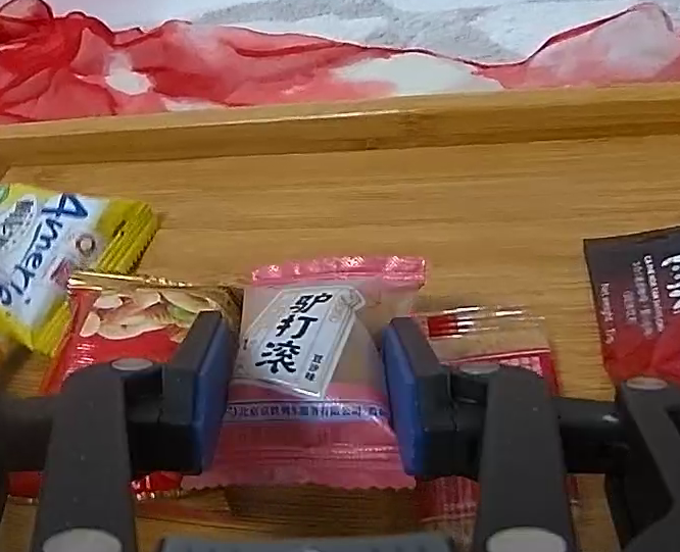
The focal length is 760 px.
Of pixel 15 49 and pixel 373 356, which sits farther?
pixel 15 49

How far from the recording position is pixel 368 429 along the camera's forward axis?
0.13 m

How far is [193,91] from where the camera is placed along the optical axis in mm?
378

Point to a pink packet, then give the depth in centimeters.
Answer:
(305, 364), 14.2 centimeters

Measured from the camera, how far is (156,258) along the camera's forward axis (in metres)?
0.26

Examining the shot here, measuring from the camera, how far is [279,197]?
275 millimetres

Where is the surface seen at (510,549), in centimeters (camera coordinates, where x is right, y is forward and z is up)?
(1.5, 6.3, -2.4)

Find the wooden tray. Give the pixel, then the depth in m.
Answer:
[377, 120], 0.280 m

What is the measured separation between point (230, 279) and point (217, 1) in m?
0.34

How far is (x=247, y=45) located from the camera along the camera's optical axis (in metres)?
0.40

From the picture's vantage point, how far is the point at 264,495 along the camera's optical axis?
0.18 meters

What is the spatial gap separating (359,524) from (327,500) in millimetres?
12

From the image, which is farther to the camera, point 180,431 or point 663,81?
point 663,81

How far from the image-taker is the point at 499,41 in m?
0.38

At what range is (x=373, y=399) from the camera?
0.442 feet

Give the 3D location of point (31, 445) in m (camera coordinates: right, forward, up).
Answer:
(-0.038, 0.089, -0.022)

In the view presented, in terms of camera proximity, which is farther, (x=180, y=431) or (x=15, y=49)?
(x=15, y=49)

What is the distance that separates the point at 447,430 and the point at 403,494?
0.08 meters

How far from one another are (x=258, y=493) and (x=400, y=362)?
7.8 cm
